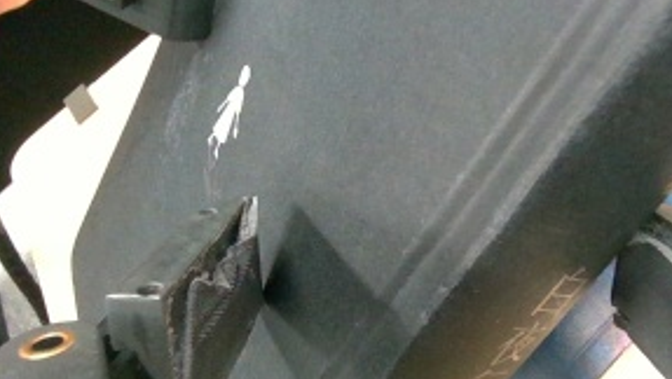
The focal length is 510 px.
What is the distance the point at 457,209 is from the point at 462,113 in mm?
12

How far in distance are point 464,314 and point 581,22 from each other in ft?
0.12

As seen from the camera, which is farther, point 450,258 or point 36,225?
point 36,225

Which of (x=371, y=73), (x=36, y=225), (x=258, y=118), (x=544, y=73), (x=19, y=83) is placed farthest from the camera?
(x=19, y=83)

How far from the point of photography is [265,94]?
0.10 m

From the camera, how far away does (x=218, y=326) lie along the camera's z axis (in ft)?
0.24

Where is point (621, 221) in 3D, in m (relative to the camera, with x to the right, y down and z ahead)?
(0.036, 0.004, 0.060)

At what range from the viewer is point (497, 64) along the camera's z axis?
2.34 inches

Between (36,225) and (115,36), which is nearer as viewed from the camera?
(36,225)

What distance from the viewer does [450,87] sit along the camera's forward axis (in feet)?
0.21

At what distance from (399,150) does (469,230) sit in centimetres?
1.7

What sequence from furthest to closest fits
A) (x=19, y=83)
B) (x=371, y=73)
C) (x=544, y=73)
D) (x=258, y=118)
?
(x=19, y=83)
(x=258, y=118)
(x=371, y=73)
(x=544, y=73)

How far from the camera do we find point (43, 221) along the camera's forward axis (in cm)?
35.8

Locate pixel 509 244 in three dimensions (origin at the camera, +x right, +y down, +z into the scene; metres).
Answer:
(0.021, 0.007, 0.058)

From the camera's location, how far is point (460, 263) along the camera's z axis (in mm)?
61

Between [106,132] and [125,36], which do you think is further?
[125,36]

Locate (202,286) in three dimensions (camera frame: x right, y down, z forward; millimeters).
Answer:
(-17, 13, 69)

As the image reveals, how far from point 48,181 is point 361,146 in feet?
1.20

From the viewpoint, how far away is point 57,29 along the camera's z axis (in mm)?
1248

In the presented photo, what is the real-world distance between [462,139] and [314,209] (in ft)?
0.10

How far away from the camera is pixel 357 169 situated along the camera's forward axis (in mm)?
79

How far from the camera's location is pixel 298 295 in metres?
0.09
